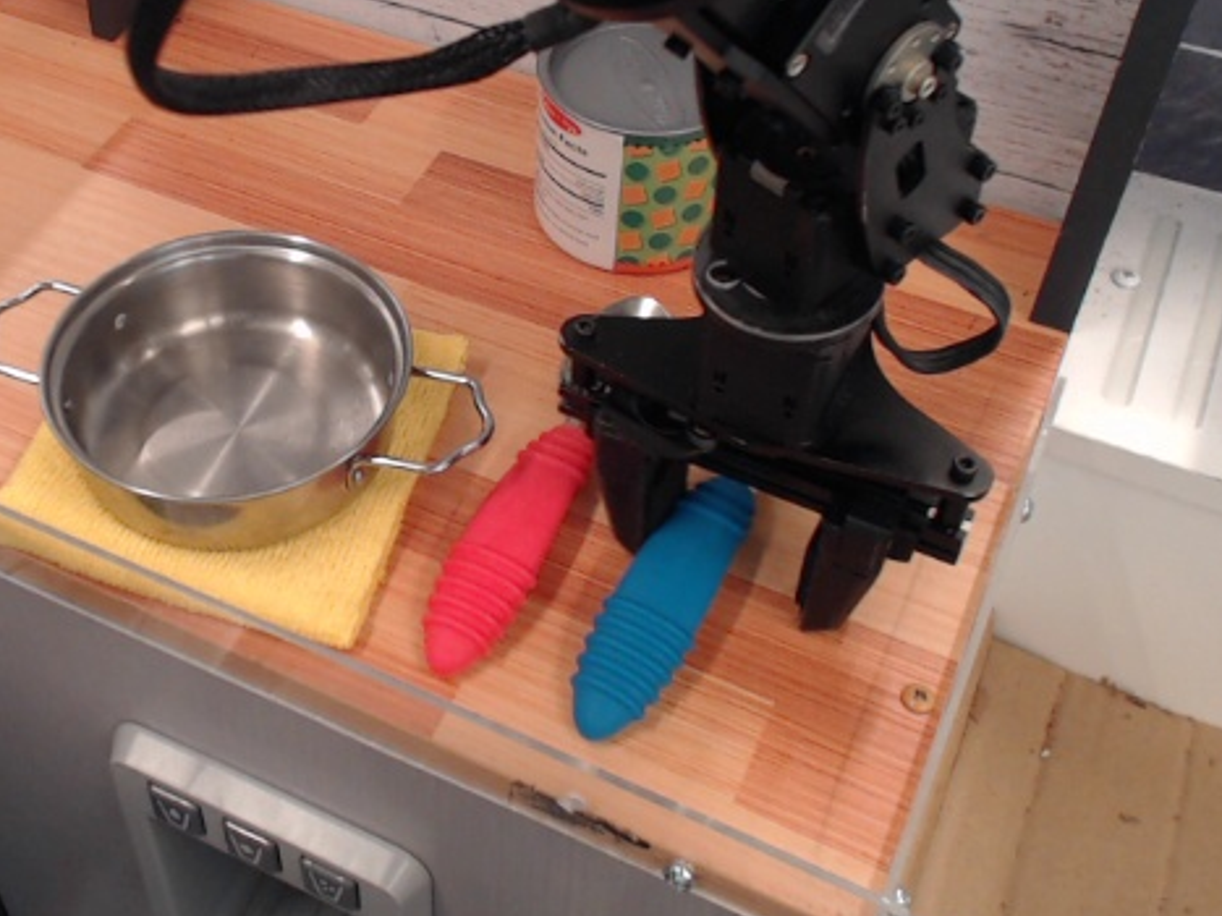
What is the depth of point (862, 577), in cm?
37.4
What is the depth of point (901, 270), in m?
0.319
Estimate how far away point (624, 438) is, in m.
0.385
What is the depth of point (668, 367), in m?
0.377
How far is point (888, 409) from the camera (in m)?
0.366
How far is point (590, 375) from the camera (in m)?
0.393
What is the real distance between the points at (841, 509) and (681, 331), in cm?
5.6
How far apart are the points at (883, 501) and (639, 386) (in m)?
0.061
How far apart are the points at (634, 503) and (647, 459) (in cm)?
2.1
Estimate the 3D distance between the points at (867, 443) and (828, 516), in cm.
2.3
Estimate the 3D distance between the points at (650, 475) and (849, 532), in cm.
5.1
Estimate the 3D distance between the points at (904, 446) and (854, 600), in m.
0.047
